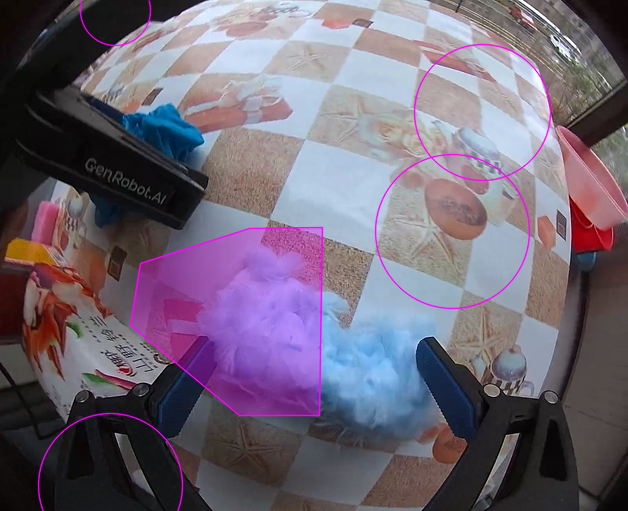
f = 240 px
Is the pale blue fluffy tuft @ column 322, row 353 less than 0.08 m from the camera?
no
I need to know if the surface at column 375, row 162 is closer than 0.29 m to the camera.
yes
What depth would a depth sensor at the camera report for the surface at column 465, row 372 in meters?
0.074 m
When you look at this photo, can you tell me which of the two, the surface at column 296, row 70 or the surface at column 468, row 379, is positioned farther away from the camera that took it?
the surface at column 296, row 70
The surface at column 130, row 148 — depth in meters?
0.060 m
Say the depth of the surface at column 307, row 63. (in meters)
0.158 m
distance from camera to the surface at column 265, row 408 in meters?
0.136 m
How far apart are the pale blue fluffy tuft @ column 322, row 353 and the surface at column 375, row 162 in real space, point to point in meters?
0.123 m
